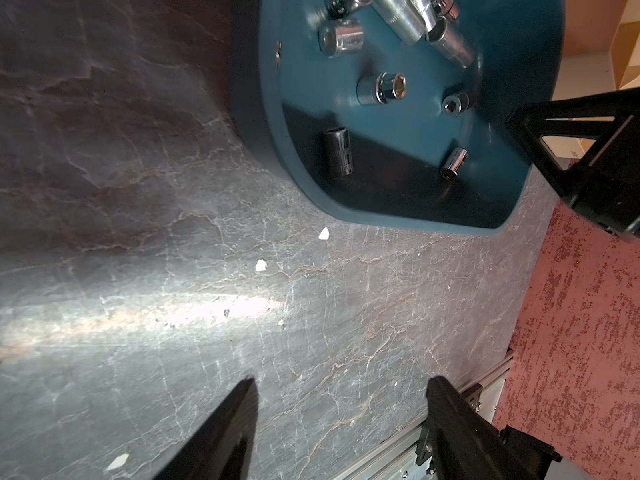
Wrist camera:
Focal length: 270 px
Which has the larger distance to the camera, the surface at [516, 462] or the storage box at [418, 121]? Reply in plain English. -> The farther one is the storage box at [418, 121].
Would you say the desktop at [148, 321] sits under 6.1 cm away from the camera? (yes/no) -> No
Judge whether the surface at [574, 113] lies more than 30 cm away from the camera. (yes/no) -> No
